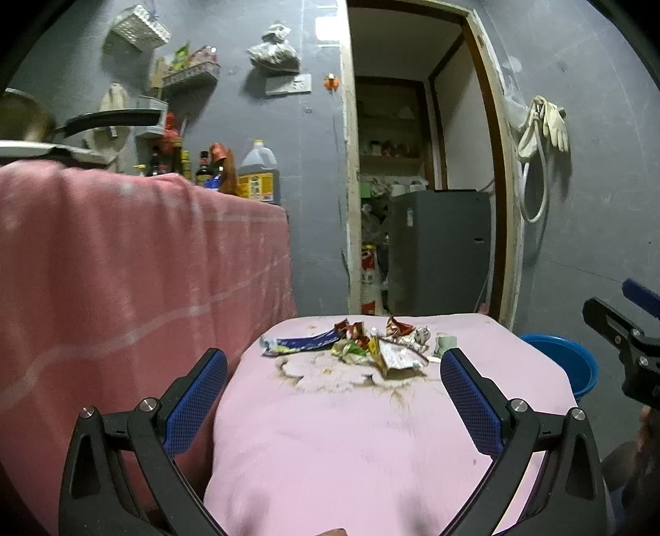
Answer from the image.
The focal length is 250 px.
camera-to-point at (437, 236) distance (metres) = 1.2
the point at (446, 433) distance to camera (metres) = 0.2
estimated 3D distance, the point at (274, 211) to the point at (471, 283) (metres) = 1.2
